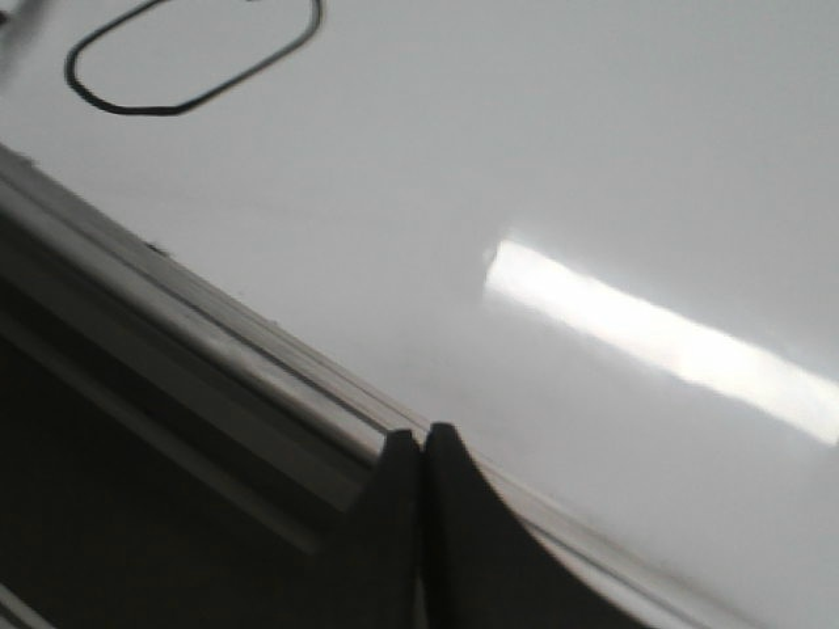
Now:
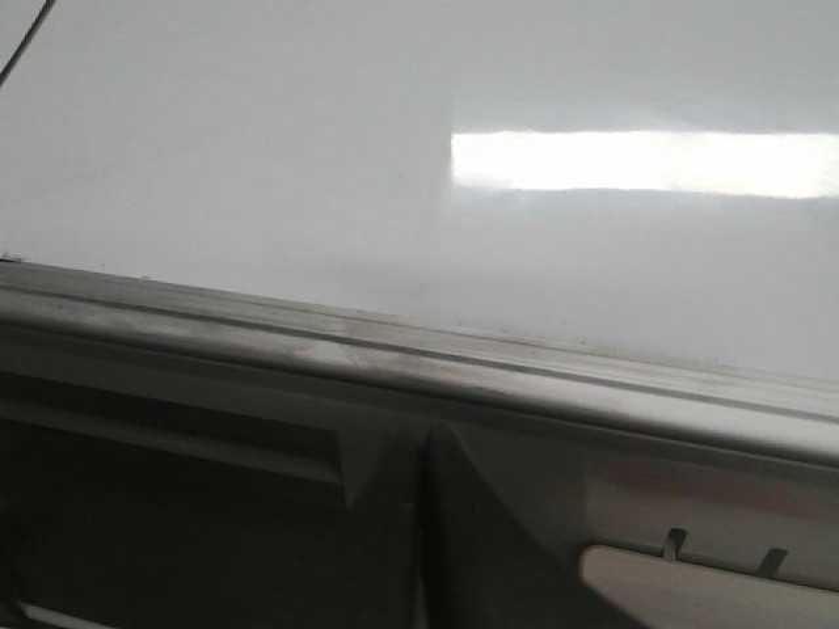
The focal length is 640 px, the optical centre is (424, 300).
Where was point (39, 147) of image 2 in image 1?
[227, 161]
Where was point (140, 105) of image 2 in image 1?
[333, 165]
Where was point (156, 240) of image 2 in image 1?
[298, 292]
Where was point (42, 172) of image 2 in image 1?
[220, 184]
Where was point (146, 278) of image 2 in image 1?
[274, 322]
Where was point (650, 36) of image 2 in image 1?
[818, 311]
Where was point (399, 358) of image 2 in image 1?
hidden
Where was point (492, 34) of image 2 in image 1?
[673, 245]
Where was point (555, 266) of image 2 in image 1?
[659, 485]
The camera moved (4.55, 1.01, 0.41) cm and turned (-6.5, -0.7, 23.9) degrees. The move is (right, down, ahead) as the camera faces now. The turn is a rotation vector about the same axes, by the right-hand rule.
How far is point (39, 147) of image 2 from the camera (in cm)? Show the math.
In image 1: (227, 161)
Lens distortion: small
With the camera's turn undone = (227, 161) rotated by (6.5, 0.7, -23.9) degrees = (176, 179)
Shift in x = 176 - 39 = 137 px
Pixels from centre = 176 - 424 = -248 px
Depth = (focal length × move right - pixels from centre × move ahead) / shift = (640 × 4.55 - (-248) × 0.41) / 137 = (2912 - (-101.68)) / 137 = 3013.68 / 137 = 22.0 cm
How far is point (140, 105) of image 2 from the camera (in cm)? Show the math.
In image 1: (333, 165)
Lens distortion: small
With the camera's turn undone = (333, 165) rotated by (6.5, 0.7, -23.9) degrees = (275, 138)
Shift in x = 275 - 140 = 135 px
Pixels from centre = 275 - 424 = -149 px
Depth = (focal length × move right - pixels from centre × move ahead) / shift = (640 × 4.55 - (-149) × 0.41) / 135 = (2912 - (-61.09)) / 135 = 2973.09 / 135 = 22.0 cm
